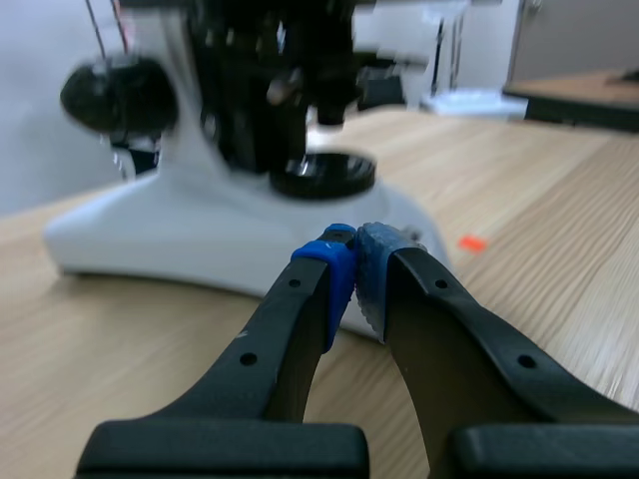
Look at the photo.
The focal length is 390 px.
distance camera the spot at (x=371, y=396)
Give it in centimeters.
18.8
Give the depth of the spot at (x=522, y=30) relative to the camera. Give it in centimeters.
250.1
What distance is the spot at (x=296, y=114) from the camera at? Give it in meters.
0.237
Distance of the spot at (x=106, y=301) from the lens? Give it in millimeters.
270
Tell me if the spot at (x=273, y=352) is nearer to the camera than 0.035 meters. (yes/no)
No.
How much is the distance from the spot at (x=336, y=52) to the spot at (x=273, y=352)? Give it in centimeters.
17.9
